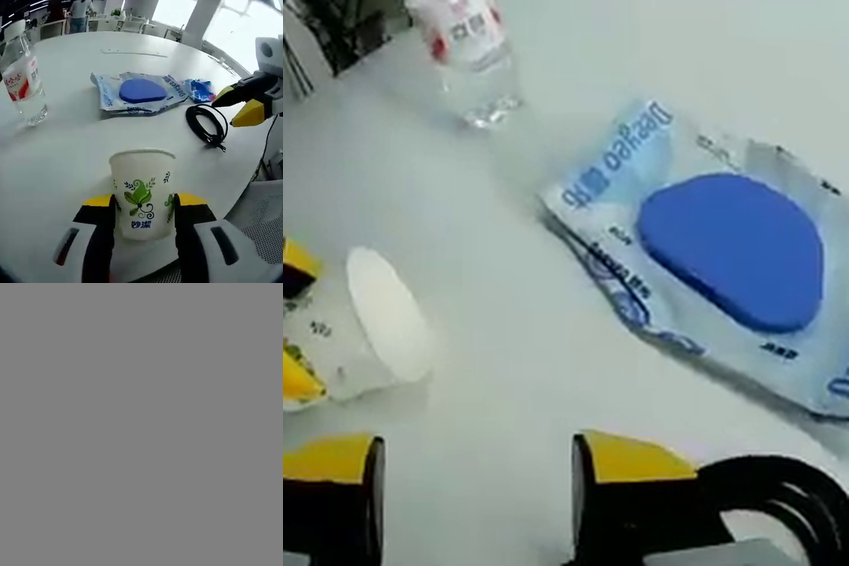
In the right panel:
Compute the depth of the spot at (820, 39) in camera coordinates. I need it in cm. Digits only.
33.1

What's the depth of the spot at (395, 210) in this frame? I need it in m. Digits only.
0.321

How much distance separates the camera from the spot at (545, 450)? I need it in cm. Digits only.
20.9

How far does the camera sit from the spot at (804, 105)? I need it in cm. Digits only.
29.4

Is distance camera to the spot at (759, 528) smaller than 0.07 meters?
no

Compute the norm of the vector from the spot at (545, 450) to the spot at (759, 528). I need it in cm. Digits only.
10.3

